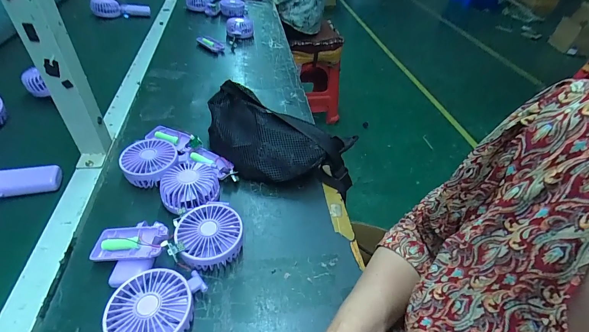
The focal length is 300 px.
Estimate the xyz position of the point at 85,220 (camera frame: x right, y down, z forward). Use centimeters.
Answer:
(-31.1, 8.1, 44.2)

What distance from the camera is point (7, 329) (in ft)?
1.071

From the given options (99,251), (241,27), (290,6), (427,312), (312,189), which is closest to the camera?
(427,312)

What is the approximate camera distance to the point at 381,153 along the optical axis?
1.882 meters

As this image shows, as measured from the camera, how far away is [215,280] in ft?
1.275

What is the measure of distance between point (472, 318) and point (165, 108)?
0.639 m

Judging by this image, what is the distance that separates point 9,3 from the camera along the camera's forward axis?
359mm

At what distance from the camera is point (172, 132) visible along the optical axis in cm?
58.7

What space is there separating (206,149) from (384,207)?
4.064 feet

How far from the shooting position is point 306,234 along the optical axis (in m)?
0.449

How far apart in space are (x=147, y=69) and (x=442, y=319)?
79.6 cm

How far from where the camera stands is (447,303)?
0.793 feet

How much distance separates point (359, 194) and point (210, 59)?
3.414 ft

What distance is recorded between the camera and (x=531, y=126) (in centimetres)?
21.9

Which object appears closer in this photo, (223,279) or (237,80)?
(223,279)

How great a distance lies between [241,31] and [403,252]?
0.867 metres

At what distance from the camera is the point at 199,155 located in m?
0.539

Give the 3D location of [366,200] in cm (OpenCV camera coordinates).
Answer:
(38.2, 18.1, 157.8)

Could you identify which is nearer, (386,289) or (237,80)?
(386,289)

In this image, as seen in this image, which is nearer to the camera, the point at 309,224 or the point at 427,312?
the point at 427,312

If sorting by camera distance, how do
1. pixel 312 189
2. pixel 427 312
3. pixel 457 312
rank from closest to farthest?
pixel 457 312, pixel 427 312, pixel 312 189

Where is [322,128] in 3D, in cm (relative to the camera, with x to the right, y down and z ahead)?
(17.2, -23.4, 184.6)

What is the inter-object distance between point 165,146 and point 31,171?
206mm
